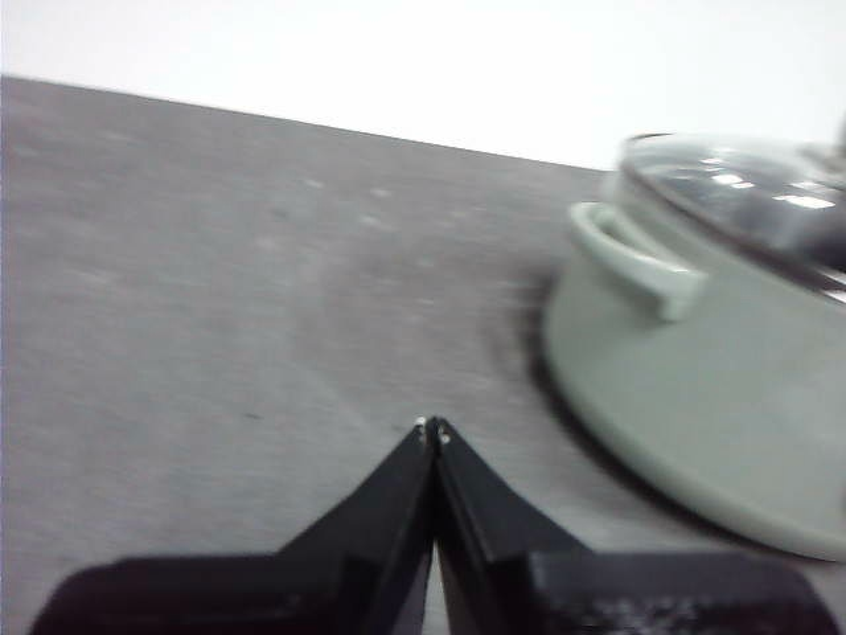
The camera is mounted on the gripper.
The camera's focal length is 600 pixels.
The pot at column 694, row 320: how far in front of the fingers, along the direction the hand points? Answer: 12.7 centimeters
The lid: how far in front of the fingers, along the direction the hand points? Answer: 25.6 centimeters
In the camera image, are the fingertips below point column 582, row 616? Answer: no
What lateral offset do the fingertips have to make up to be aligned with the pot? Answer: 11.2 centimeters to the right
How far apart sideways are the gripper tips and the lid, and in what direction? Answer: 20.9 centimeters to the right
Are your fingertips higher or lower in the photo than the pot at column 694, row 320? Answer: lower
